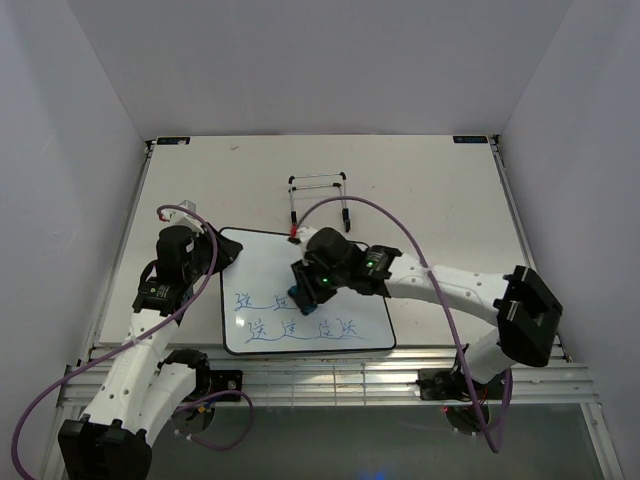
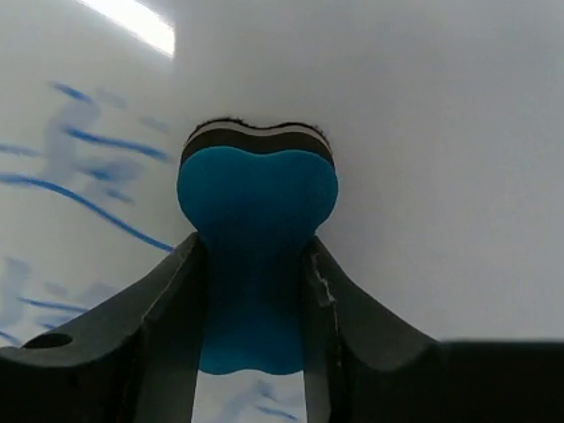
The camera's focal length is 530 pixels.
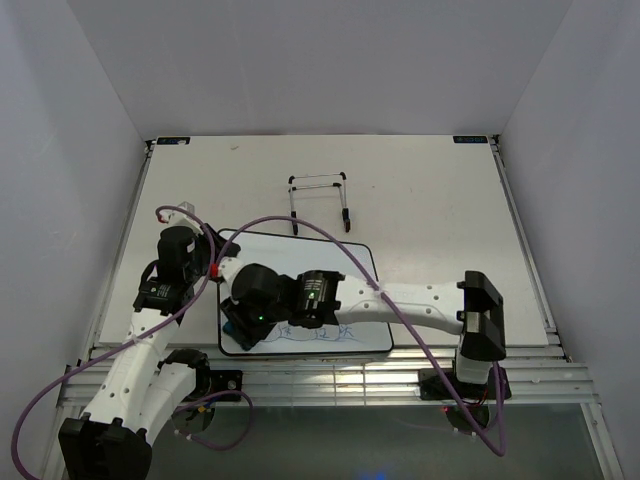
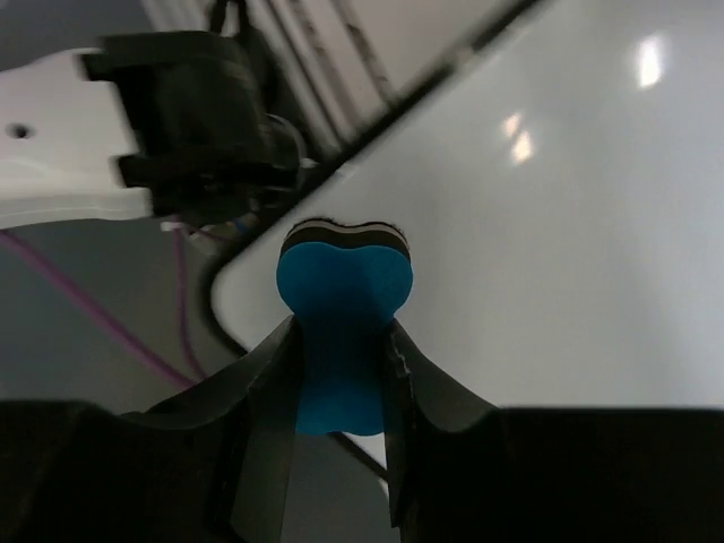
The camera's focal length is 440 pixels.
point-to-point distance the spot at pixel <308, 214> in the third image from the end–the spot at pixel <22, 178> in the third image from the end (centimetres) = 8.1
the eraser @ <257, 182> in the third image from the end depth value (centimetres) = 12.4
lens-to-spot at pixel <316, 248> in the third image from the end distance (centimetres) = 13.0
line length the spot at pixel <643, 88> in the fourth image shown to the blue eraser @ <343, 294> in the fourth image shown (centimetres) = 23.6
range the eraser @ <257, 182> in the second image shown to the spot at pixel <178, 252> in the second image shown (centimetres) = 2.6
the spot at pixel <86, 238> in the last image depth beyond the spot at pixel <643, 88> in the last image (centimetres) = 16.2
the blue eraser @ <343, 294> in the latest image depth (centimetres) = 12.5
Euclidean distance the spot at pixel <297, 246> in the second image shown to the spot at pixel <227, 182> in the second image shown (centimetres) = 2.5
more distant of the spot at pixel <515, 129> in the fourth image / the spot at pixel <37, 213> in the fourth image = spot at pixel <515, 129> in the fourth image
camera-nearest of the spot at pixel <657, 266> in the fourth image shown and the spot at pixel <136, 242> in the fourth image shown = spot at pixel <657, 266> in the fourth image shown
